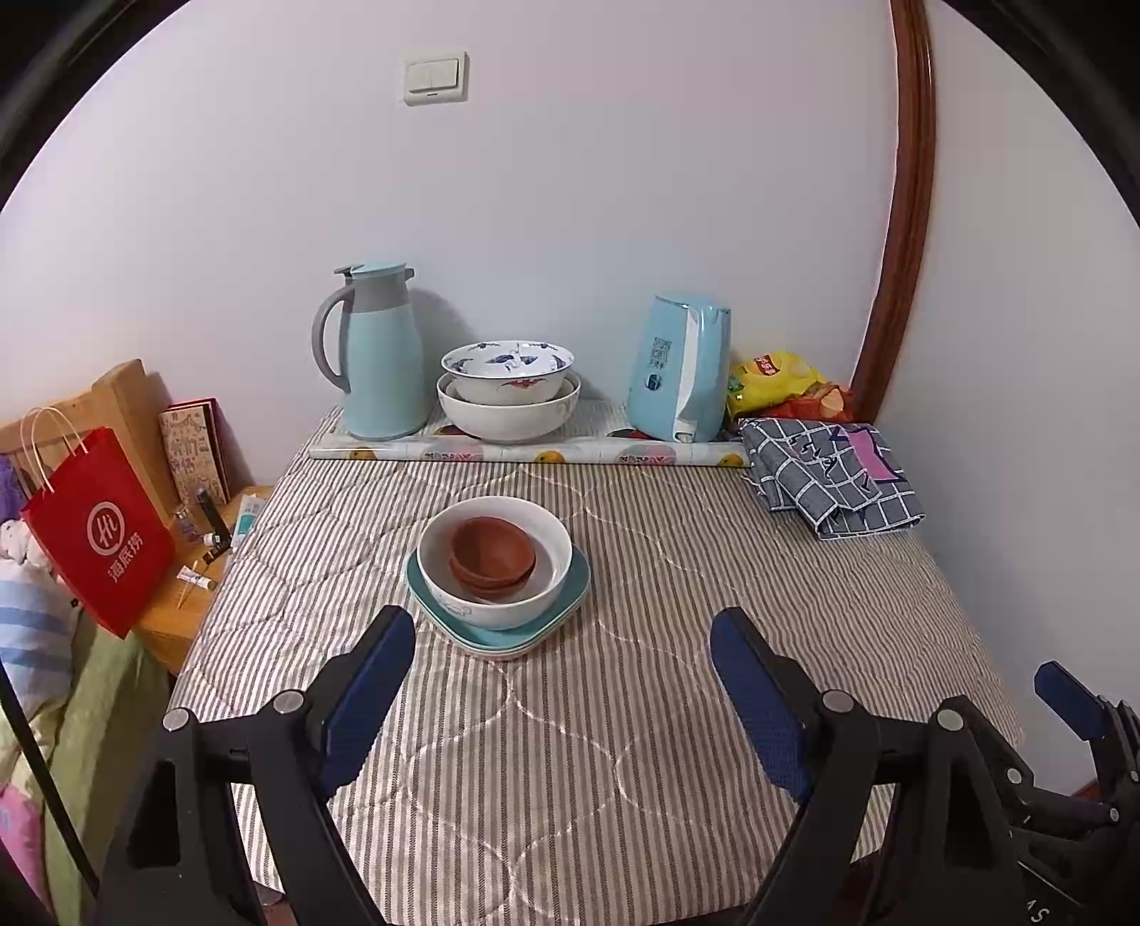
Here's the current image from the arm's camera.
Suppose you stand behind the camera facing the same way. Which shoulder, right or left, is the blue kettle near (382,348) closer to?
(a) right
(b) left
(b)
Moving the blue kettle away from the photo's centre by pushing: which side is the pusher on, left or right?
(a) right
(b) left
(a)
